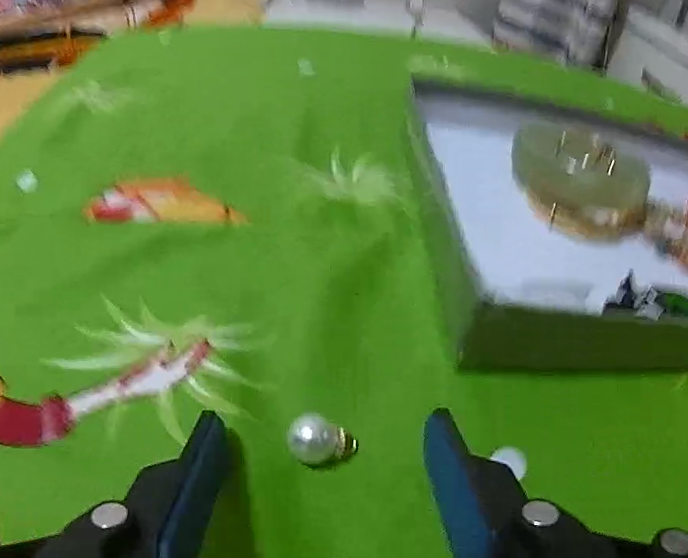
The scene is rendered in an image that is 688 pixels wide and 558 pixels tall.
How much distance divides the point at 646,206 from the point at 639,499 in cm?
17.4

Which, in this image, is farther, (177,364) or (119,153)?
(119,153)

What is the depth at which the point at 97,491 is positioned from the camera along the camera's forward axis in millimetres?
111

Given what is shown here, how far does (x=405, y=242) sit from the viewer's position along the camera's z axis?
19.5 cm

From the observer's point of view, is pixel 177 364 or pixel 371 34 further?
pixel 371 34

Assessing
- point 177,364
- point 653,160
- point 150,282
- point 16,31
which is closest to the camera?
point 177,364

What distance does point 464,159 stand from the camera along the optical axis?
24.4 cm

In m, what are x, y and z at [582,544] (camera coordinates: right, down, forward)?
(0.040, 0.043, 0.065)

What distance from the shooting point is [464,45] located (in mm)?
414

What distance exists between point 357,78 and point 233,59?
0.313 feet

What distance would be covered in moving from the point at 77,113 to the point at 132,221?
0.427 ft

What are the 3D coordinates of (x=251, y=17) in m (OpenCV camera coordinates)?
(-0.209, -0.610, 0.993)

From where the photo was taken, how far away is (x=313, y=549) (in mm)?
109

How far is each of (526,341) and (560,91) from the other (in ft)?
1.04

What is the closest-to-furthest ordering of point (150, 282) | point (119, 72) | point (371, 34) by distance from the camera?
point (150, 282)
point (119, 72)
point (371, 34)

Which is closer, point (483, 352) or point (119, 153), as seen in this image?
point (483, 352)

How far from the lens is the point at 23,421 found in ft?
0.40

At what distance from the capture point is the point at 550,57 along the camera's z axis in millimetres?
955

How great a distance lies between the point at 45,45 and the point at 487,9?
116.4 cm

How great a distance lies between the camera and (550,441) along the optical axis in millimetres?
137

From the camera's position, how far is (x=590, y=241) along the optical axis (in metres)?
0.21

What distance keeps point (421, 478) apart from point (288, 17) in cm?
107.6

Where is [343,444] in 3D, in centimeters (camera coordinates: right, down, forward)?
(0.0, 4.4, 12.5)
